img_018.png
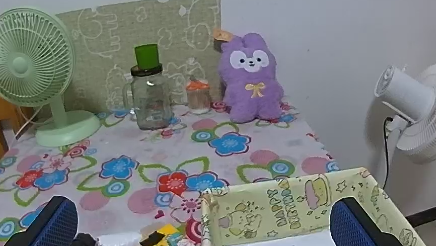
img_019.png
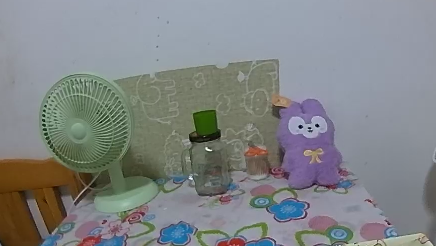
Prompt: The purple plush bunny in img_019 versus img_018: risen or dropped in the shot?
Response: dropped

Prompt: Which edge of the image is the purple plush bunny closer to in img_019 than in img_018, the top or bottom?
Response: bottom

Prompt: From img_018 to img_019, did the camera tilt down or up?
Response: up

